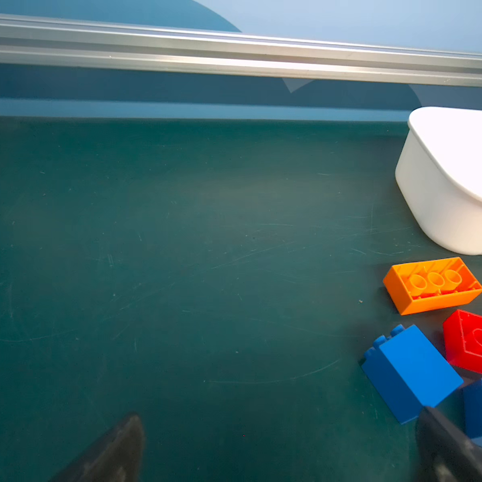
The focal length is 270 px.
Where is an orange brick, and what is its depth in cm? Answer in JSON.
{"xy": [424, 285], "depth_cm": 20.2}
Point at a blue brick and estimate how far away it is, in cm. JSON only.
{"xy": [410, 374], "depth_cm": 15.0}
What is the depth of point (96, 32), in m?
0.261
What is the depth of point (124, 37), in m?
0.267
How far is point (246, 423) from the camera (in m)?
0.153
